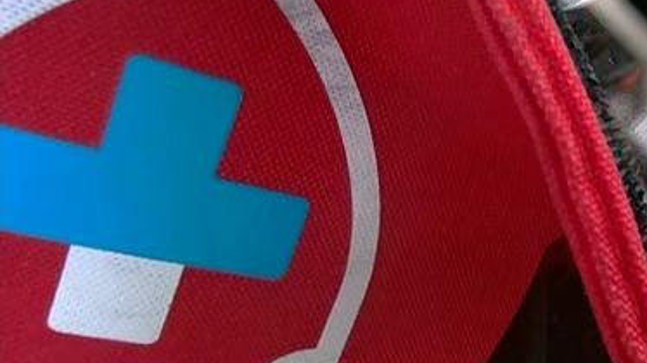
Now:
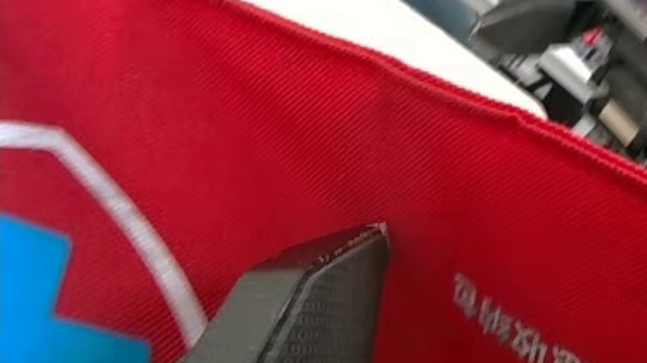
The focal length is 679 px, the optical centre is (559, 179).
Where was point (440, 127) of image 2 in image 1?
moved
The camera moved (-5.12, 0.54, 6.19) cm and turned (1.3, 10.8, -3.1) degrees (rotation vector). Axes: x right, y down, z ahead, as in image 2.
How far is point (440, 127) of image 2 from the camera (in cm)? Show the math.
In image 1: it moved, so can't triangulate
Depth ≈ 9.0 cm
